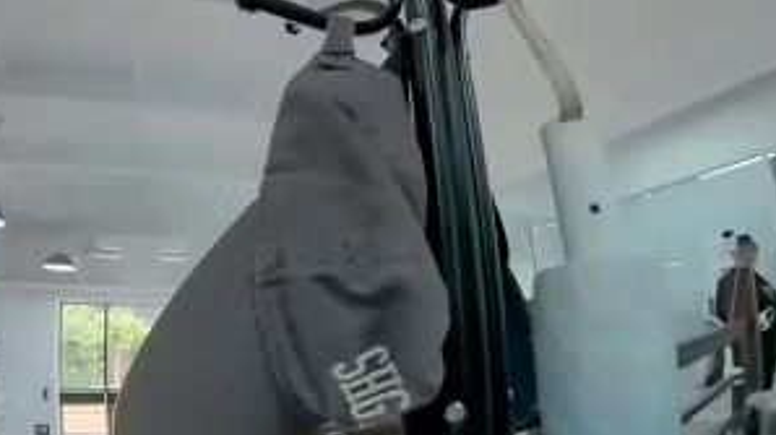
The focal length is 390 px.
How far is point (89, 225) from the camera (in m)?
5.152
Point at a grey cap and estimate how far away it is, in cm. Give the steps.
Position in the image: (313, 319)
Edges: (211, 249), (440, 378)
Apparent span = sqrt((440 - 211)^2 + (378 - 249)^2) = 263 px
Real span ≈ 10.8 cm
Distance from the camera = focal length * real span / apparent span = 390 * 10.8 / 263 = 16.0 cm
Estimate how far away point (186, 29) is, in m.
2.996
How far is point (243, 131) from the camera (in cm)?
455.0
